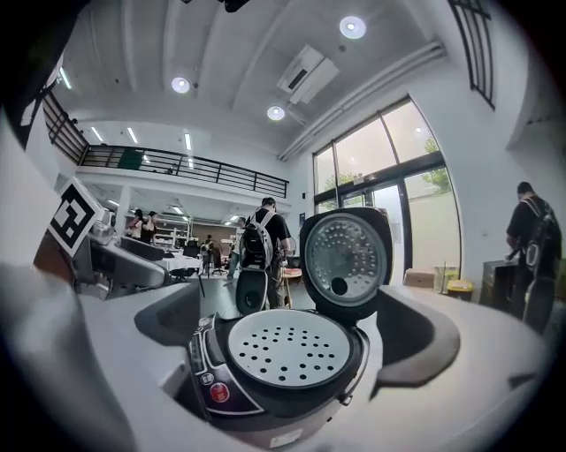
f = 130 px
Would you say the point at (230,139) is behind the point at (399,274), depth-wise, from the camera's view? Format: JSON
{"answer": true}
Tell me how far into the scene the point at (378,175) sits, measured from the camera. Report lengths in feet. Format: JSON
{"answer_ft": 8.4}
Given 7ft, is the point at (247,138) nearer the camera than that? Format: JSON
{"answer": false}
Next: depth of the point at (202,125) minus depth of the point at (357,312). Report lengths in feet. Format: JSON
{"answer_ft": 11.5}
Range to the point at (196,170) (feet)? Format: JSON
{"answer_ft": 12.2}
